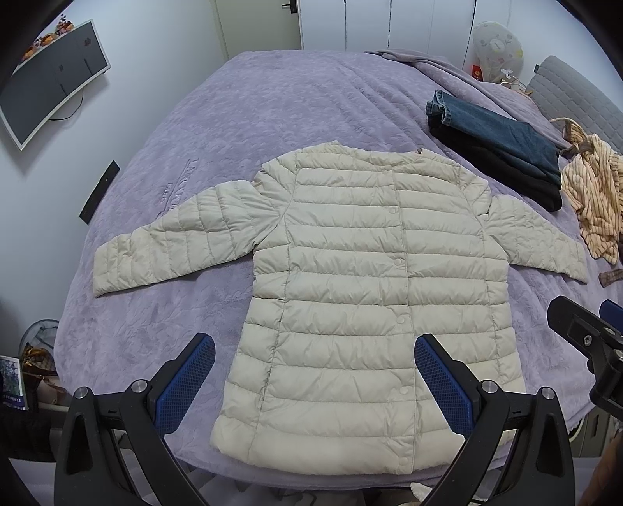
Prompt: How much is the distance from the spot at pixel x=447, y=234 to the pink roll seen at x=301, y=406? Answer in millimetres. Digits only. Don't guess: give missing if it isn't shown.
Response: missing

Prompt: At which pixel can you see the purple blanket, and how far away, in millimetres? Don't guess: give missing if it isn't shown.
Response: x=218, y=129, 549 mm

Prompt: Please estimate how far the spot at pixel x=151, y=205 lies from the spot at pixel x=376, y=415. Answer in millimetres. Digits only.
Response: 551

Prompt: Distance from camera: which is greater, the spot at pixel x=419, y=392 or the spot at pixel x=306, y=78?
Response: spot at pixel x=306, y=78

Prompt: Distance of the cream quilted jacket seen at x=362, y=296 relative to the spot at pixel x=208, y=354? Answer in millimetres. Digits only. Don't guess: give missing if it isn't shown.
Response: 219

